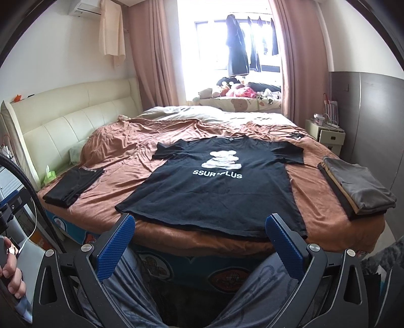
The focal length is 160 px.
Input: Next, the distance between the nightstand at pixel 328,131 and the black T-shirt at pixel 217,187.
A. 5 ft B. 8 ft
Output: A
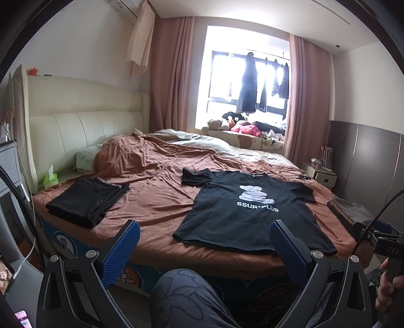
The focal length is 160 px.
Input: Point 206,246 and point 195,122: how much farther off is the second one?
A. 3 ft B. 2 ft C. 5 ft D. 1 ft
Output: C
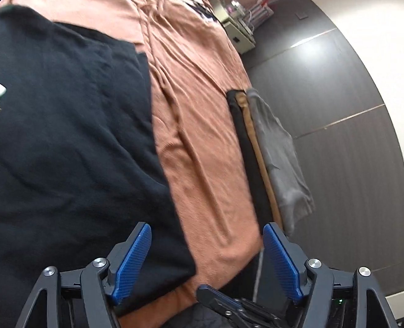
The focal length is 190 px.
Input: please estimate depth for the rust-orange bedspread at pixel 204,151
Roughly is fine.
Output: 1 ft
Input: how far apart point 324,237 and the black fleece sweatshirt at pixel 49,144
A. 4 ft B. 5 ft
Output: B
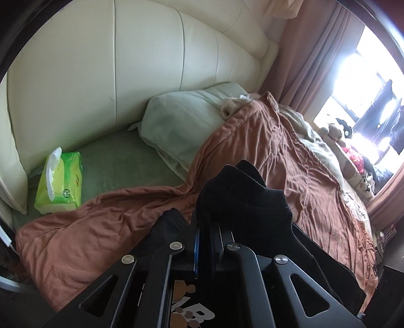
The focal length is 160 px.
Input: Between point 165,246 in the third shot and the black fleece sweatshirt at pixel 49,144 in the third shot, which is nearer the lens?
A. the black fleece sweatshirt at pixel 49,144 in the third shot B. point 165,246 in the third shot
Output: A
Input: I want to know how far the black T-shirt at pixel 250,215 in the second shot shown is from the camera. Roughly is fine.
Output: 2 ft
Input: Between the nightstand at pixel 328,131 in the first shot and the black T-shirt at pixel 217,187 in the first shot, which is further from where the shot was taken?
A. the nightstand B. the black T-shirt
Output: A
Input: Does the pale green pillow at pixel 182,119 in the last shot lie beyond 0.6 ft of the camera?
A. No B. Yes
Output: B
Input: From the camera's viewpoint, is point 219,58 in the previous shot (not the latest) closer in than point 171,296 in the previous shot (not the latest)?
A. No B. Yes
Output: A
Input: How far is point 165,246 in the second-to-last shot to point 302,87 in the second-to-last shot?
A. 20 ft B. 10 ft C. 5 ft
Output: C
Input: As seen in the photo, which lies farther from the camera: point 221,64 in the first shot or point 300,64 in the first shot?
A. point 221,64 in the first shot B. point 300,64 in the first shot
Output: A
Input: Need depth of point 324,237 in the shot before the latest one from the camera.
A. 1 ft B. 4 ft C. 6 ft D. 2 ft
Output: B
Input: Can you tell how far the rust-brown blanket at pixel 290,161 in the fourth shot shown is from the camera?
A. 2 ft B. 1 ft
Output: A
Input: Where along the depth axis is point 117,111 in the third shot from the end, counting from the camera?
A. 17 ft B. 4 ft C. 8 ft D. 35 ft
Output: B
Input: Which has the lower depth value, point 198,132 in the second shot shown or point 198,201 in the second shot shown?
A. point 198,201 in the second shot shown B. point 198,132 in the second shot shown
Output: A
